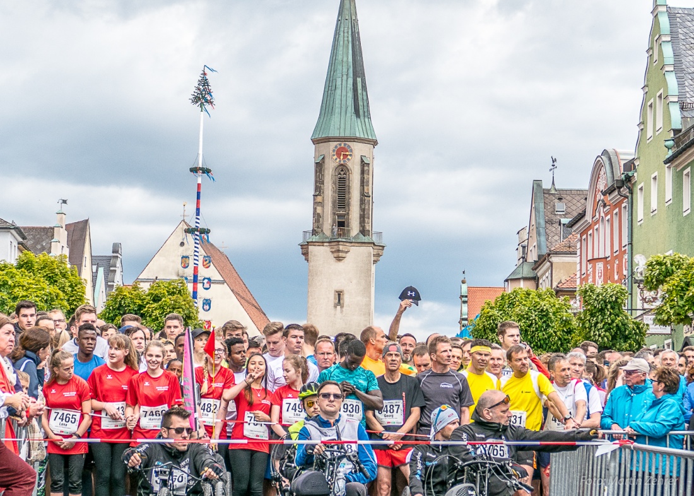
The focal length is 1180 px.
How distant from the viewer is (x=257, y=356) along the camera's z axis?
11953 mm

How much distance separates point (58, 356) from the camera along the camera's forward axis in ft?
38.1

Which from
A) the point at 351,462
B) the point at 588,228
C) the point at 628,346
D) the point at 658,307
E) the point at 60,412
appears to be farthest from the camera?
the point at 588,228

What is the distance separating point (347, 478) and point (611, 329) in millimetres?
26290

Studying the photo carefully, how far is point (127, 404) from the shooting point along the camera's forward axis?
39.5 feet

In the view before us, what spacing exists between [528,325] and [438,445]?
1220 inches

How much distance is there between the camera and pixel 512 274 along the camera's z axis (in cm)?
7769

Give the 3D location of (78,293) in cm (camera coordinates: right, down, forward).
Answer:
(-1250, 213, 5472)

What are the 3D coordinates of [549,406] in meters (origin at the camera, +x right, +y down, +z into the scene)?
(2.12, 1.65, 12.30)

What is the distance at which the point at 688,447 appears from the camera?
11203 mm

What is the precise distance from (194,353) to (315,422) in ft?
9.11

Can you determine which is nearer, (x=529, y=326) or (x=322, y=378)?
(x=322, y=378)

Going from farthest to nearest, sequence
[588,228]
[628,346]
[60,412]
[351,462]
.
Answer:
1. [588,228]
2. [628,346]
3. [60,412]
4. [351,462]

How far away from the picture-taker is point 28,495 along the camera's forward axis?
8.44 meters

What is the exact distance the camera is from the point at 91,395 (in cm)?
1204

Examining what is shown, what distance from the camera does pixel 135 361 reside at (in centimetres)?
1217

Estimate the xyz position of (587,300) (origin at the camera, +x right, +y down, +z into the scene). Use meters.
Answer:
(7.24, 1.57, 35.34)

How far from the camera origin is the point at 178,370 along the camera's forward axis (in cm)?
1316

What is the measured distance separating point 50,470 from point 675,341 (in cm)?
2894

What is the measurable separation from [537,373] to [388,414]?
5.58ft

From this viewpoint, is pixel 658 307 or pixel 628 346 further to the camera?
pixel 628 346

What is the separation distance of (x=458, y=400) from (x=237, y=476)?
7.72 feet

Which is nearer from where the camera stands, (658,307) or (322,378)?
(322,378)
